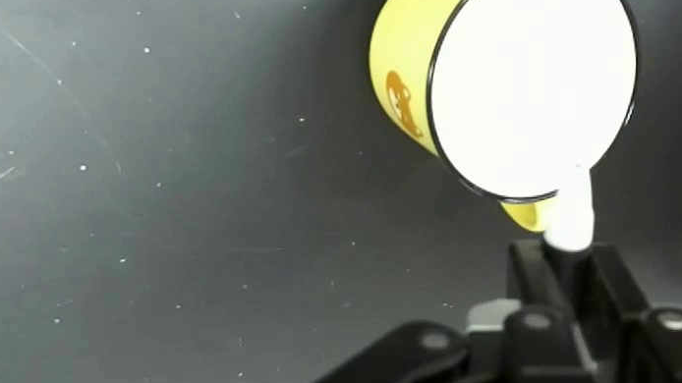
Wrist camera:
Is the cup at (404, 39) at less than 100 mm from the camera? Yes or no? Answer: No.
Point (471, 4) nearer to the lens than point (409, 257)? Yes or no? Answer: Yes.
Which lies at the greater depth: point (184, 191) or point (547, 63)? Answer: Point (184, 191).
